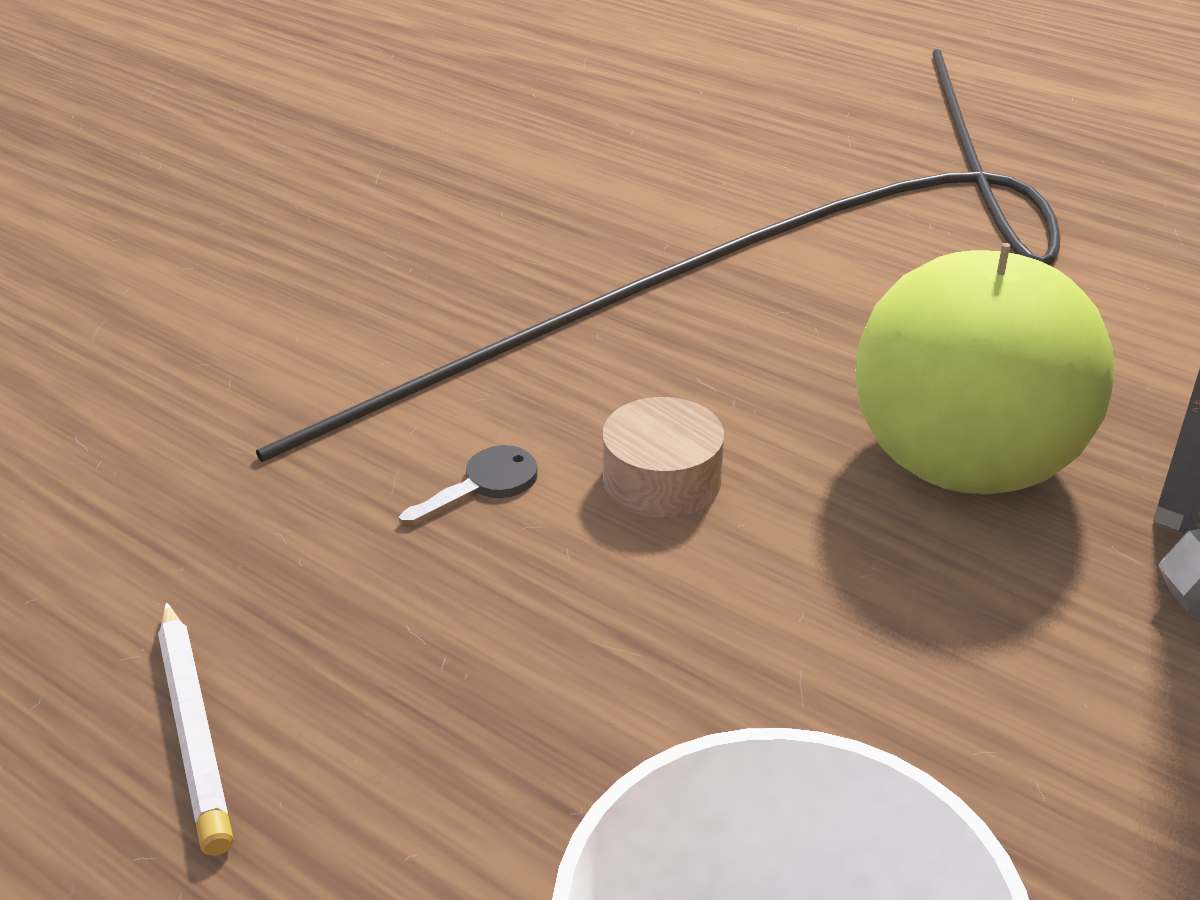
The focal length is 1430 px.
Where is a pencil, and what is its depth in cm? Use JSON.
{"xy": [194, 737], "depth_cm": 39.2}
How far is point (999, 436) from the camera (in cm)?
43.8
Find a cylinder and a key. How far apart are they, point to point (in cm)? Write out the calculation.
Cylinder: at (662, 456), depth ≈ 46.8 cm
Key: at (483, 478), depth ≈ 48.6 cm
Offset across the image ≈ 6.1 cm
Depth offset = 48.6 − 46.8 = 1.8 cm
Straight-line distance = √(offset across the image² + depth offset²) = √(6.1² + 1.8²) = 6.4 cm
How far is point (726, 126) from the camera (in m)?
0.706
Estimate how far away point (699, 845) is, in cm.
30.6
